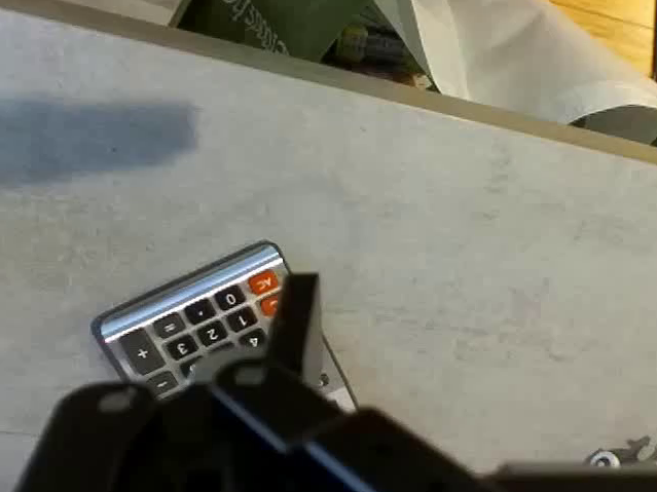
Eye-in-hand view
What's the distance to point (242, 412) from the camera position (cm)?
About 10.9 centimeters.
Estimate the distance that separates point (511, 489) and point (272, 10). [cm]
About 78.2 centimeters.
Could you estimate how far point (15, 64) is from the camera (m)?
About 0.340 meters.
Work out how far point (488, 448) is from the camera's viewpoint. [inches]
About 18.9 inches.
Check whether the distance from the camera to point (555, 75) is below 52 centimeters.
No.
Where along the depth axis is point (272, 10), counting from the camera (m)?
About 0.817 meters.
